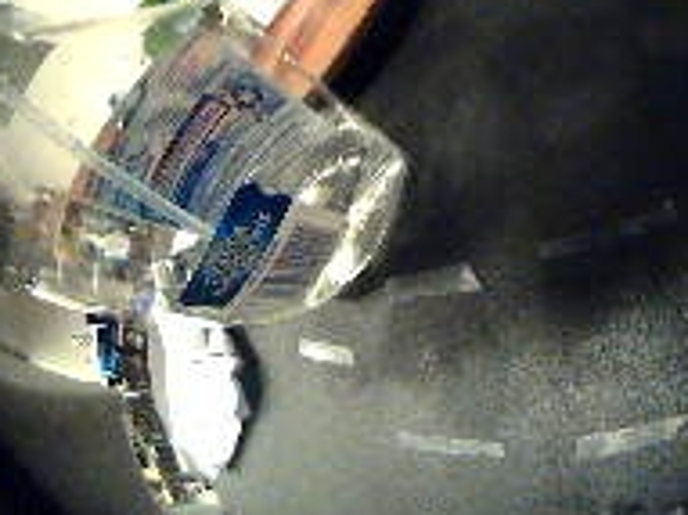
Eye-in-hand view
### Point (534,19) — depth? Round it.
7 cm

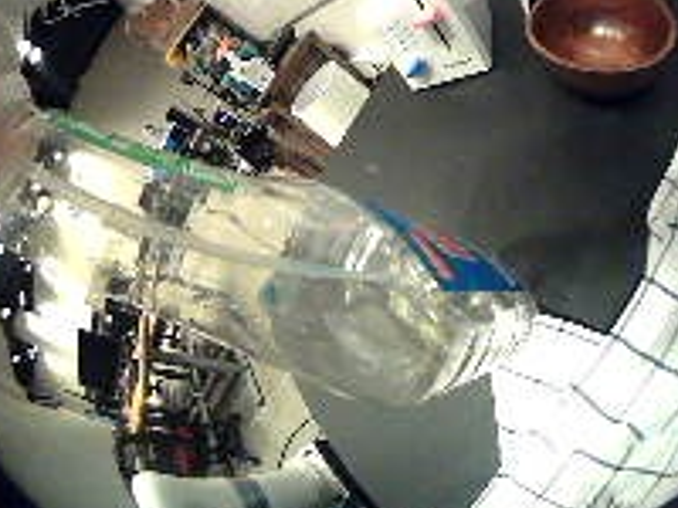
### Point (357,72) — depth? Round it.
113 cm

